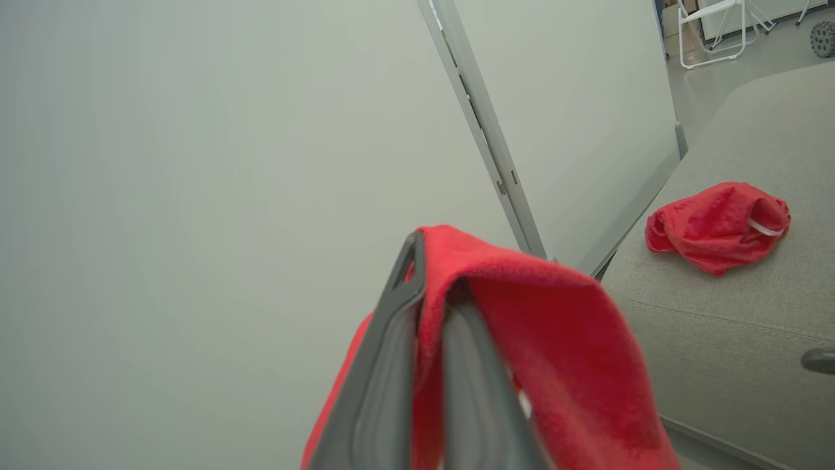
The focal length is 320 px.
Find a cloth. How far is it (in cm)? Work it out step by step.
Position in the image: (723, 226)
Edges: (703, 191), (733, 267)
Apparent size = √((733 - 703)² + (267 - 191)²) = 82 px
Physical size ≈ 11.3 cm
Depth = focal length · physical size / apparent size = 320 · 11.3 / 82 = 44.1 cm
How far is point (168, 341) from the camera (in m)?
0.44
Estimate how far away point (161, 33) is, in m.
0.39
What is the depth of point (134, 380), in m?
0.42
